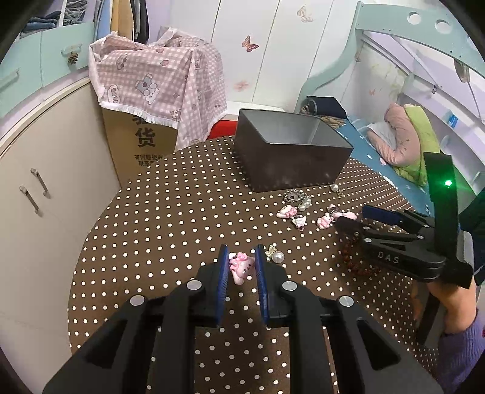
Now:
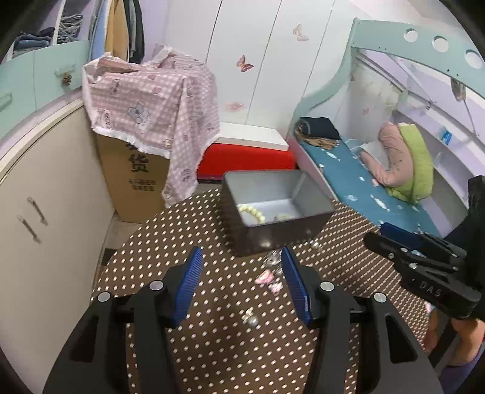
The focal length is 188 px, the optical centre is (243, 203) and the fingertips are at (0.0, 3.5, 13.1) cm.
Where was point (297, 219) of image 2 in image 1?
[318, 147]
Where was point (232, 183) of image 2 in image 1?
[249, 115]
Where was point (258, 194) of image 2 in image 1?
[274, 132]
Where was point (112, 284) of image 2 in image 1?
[112, 222]
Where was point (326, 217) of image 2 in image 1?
[344, 157]
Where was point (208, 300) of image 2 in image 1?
[225, 234]
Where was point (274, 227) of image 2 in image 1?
[294, 163]
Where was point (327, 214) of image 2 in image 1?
[346, 150]
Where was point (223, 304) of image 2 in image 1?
[242, 238]
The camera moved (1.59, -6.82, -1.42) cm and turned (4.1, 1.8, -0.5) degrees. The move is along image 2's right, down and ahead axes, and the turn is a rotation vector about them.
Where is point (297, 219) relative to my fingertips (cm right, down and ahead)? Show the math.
In image 1: (318, 147)
Lens distortion: too large to triangulate
Estimated depth: about 21.6 cm
Right of the camera: about 6.4 cm
Down from the camera: about 1.9 cm
From the fingertips = (right, down, depth) - fingertips = (6.4, 1.9, 21.6) - (0.0, 3.5, 13.1) = (6.4, -1.6, 8.5) cm
Between the fingers? no
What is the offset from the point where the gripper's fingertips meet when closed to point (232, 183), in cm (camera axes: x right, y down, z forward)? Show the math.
In image 1: (249, 115)
Lens distortion: too large to triangulate
Estimated depth: about 26.9 cm
Right of the camera = (x - centre x) * depth / focal length = (232 - 243) * 26.9 / 188 = -1.6 cm
Down from the camera = (y - centre y) * depth / focal length = (183 - 203) * 26.9 / 188 = -2.9 cm
From the fingertips = (right, down, depth) - fingertips = (-1.6, -2.9, 26.9) - (0.0, 3.5, 13.1) = (-1.6, -6.4, 13.8) cm
Between the fingers? no
